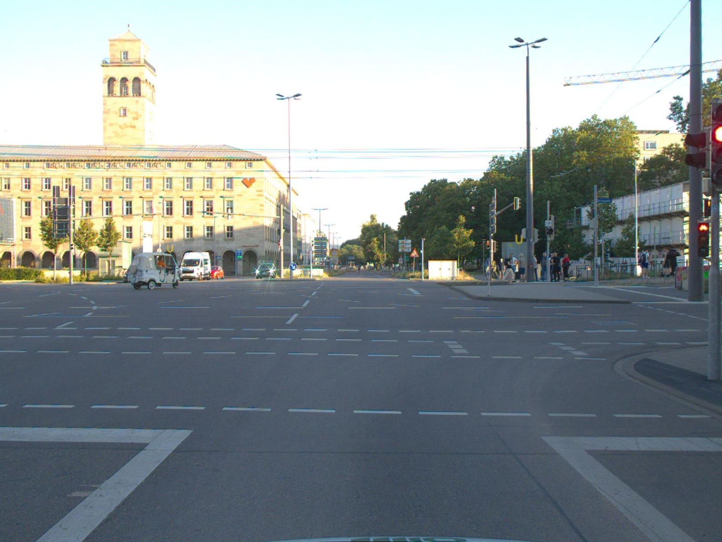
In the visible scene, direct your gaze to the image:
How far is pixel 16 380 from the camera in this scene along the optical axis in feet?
30.7

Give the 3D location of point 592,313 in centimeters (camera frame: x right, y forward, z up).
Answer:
(642, 2011, -111)

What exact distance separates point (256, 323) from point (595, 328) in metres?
8.05

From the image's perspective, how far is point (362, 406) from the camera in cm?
805

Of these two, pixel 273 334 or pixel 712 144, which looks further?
pixel 273 334

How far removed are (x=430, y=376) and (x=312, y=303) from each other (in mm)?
15198

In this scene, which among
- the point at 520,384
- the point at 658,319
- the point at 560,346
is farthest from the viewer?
the point at 658,319

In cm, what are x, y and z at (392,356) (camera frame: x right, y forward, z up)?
(52, 1211, -136)

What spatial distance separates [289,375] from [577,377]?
403cm

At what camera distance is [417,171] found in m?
36.3

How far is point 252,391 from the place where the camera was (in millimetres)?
8742

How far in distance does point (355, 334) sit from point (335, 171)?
21.4 m

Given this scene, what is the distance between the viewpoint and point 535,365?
1142 cm

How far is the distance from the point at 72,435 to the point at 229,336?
8345mm

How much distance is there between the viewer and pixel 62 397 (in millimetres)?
8298

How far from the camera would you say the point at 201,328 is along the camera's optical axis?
647 inches

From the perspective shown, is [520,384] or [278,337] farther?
[278,337]

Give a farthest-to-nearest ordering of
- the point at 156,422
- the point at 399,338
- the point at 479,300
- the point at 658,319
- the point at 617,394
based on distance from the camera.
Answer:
1. the point at 479,300
2. the point at 658,319
3. the point at 399,338
4. the point at 617,394
5. the point at 156,422

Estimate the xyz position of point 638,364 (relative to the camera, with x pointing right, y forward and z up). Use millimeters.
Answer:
(4381, 11461, -1410)

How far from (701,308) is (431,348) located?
11.8 metres

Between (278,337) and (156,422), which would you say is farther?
(278,337)

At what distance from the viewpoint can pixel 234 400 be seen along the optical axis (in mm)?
8192

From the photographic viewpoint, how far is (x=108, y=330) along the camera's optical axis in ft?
52.4
